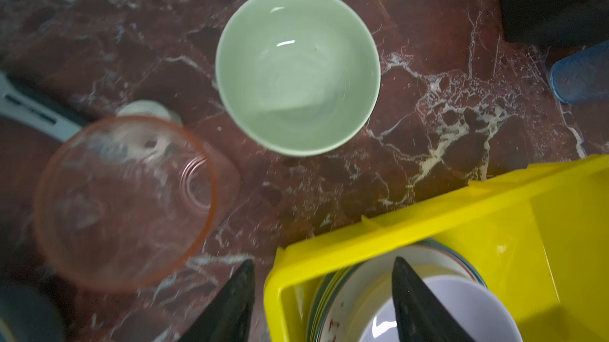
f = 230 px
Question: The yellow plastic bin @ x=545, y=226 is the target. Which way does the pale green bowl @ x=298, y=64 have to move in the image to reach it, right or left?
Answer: right

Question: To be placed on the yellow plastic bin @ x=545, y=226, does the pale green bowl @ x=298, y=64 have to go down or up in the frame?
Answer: down

